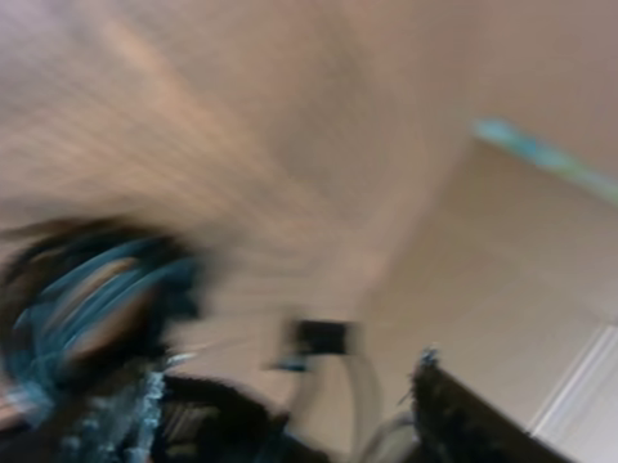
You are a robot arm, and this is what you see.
Estimate the depth separation of the point at (486, 187) relative to the point at (81, 340).
0.741 metres
farther from camera: the point at (147, 107) or the point at (422, 299)?
the point at (422, 299)
Is the point at (419, 217) nearer the camera than the point at (216, 246) is?
nope
distance camera the point at (44, 18)
0.124 metres
Estimate how far the point at (486, 187) lies from the point at (419, 217) in the physical scene.
0.181 metres
If I drew a straight line from the point at (81, 340) to the point at (216, 246), how long would it be?
0.105 metres
